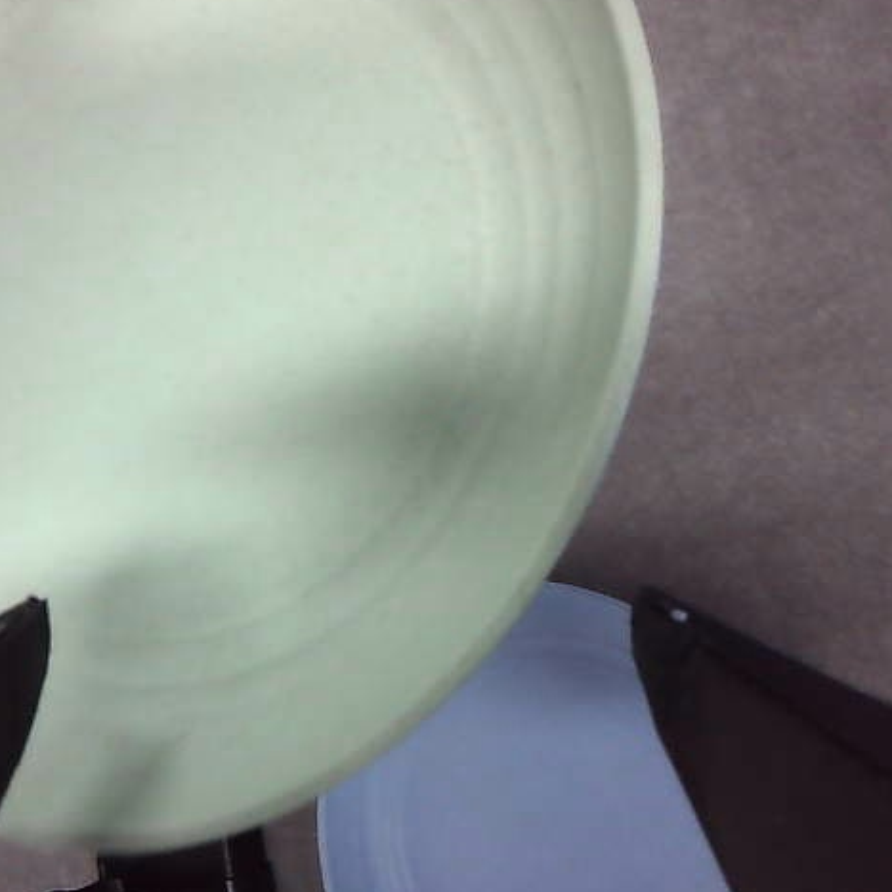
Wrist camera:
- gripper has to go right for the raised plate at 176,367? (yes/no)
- no
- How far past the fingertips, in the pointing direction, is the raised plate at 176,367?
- 0.073 meters
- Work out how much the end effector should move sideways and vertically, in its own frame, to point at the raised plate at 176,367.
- 0.037 meters to the left, then 0.020 meters up
